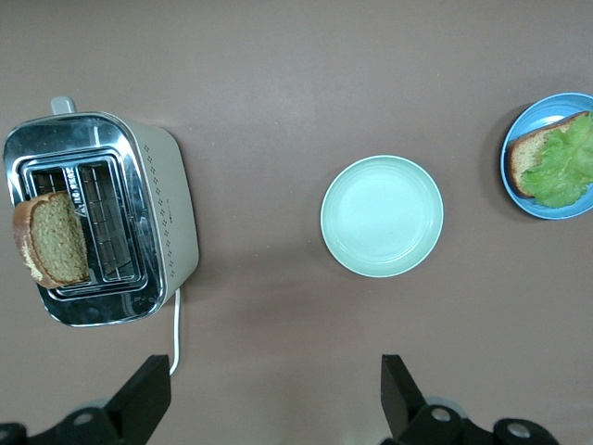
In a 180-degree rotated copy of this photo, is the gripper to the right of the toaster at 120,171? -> no
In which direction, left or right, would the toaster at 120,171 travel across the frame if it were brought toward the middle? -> right
